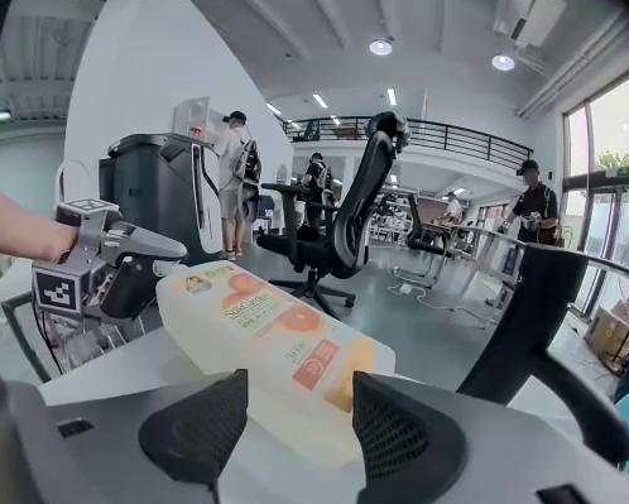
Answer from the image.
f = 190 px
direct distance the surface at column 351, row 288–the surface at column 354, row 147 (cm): 515.1
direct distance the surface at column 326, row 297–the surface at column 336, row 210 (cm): 66.8
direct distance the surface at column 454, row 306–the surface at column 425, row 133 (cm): 533.7
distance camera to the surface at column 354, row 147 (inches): 214.3
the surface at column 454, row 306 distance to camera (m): 1.630
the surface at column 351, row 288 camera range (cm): 172.5
